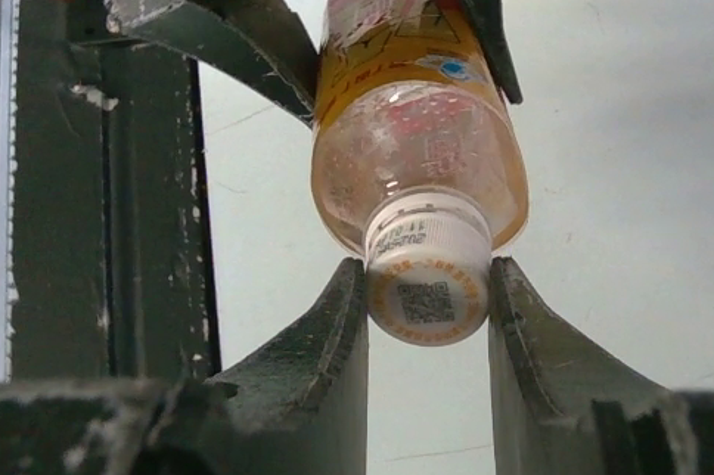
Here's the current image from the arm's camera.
Query: Quick one: is the white cap near <427, 236> under 1 centimeter wide? (yes/no)
Result: no
Query: How far off is the white cap near <427, 236> from the bottle near <418, 165>? Give it in centimetres. Just the number.
Result: 3.3
